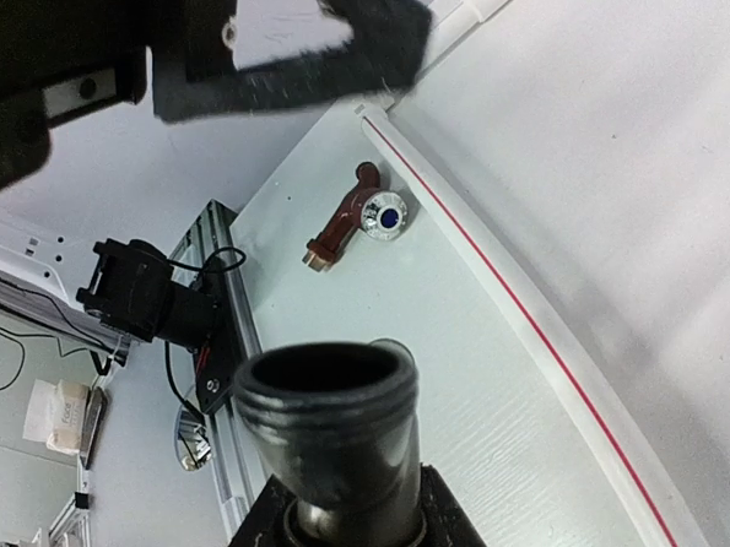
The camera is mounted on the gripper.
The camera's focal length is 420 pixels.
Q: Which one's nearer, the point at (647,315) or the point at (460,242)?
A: The point at (647,315).
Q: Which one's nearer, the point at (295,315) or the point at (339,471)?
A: The point at (339,471).
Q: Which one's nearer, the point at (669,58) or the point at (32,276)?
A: The point at (669,58).
